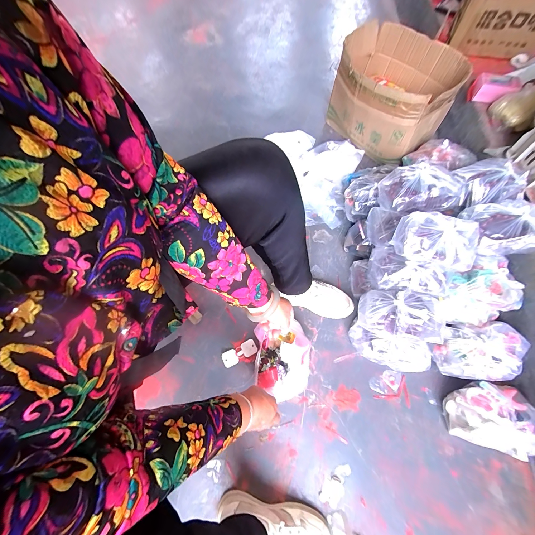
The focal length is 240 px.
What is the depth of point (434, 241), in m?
0.492
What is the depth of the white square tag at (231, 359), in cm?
65.4
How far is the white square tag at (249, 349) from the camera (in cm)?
66.1
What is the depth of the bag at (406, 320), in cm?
55.4
